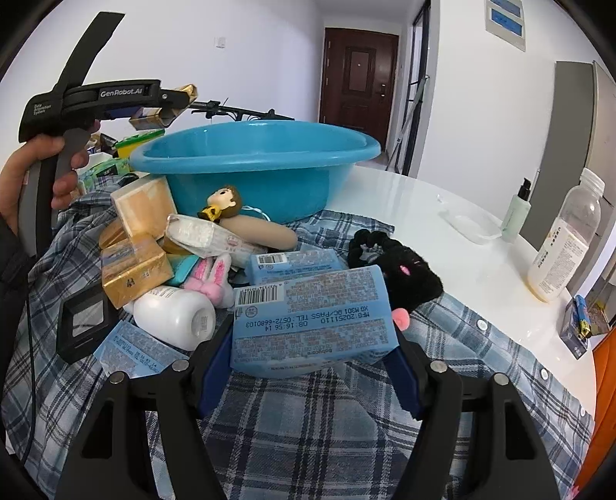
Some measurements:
1. Of the two, the spot at pixel [399, 142] and the black plush at [397, 269], which one is farther back?
spot at pixel [399, 142]
2. Tell me: the white bottle at [173, 315] or the doll at [246, 219], which is nearer the camera?
white bottle
3. Depth estimate for the plaid cloth at [308, 435], please. I need it in inches. Round it.
4
4. Estimate the real-world distance between the light blue wipes pack at [312, 323] and the white table at [443, 192]. I need it in inches. Round it.
19
5. how far away is the spot at pixel [391, 95] from the camera in this shot
I need it in inches. Round it.
119
6. dist the black plush at [397, 269] to the plaid cloth at [308, 435] (inches)? Round it.
5
7. is the light blue wipes pack at [312, 323] further away than 3 inches from cam
Yep
